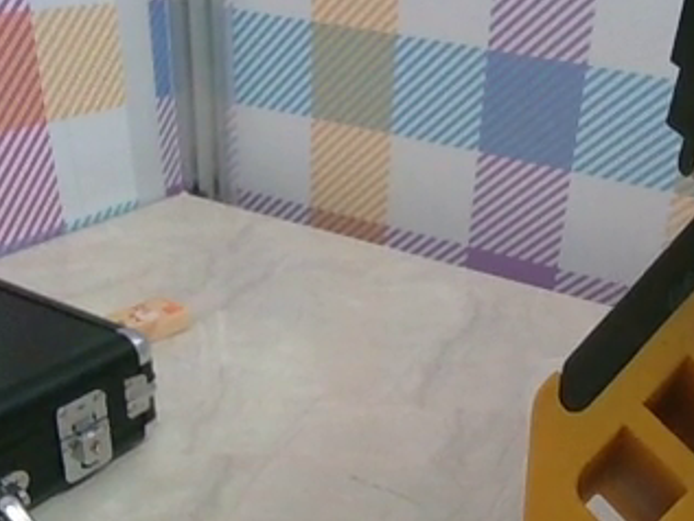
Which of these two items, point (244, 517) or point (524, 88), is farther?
point (524, 88)

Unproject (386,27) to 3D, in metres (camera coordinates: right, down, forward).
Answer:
(0.037, -0.203, 0.782)

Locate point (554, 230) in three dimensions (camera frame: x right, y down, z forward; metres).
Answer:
(0.183, -0.026, 0.748)

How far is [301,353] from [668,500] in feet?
1.579

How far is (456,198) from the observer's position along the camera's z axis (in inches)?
31.21

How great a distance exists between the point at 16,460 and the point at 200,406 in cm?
12.8

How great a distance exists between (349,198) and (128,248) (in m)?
0.226

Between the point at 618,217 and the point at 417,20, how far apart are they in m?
0.243

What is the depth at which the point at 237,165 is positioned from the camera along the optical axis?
918mm

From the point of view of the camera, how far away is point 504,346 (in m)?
0.582

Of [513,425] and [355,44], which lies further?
[355,44]

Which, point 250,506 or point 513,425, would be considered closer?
point 250,506

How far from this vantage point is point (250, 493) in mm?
431

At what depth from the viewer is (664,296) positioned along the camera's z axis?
9.5 centimetres

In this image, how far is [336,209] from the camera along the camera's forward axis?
0.870m

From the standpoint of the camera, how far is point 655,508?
0.320ft

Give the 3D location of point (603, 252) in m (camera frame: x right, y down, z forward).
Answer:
(0.222, -0.007, 0.727)

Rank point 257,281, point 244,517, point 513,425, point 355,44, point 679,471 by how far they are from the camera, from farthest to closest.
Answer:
point 355,44 > point 257,281 > point 513,425 > point 244,517 > point 679,471

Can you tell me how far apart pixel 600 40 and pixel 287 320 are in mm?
332

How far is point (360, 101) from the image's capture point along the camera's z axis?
32.27 inches

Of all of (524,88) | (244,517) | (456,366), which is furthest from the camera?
(524,88)

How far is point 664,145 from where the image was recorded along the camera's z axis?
674 mm

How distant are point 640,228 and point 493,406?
0.275 m
